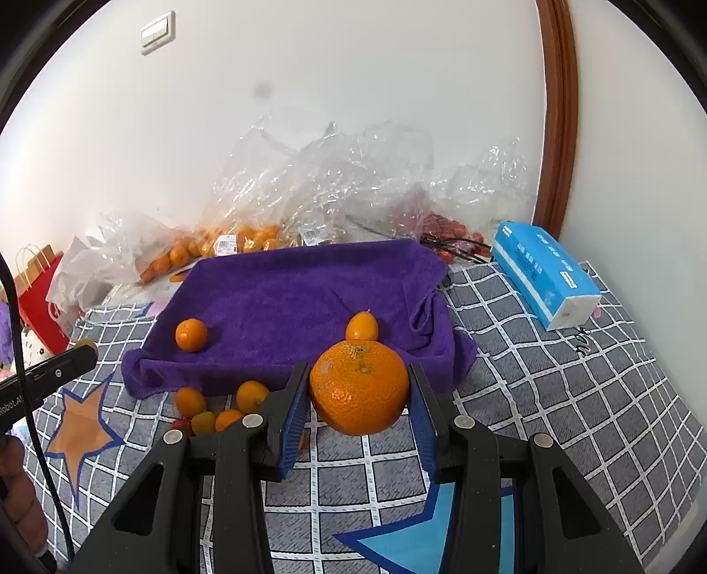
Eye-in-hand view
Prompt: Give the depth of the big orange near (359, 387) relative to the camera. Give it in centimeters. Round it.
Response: 9 cm.

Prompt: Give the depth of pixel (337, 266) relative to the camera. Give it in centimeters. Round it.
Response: 38 cm.

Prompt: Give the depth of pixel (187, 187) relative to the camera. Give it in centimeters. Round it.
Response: 45 cm.

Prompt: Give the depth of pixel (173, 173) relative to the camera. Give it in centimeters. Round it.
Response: 42 cm.

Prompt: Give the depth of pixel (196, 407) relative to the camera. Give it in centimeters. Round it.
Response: 20 cm.

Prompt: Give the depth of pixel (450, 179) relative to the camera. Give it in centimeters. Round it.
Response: 44 cm.

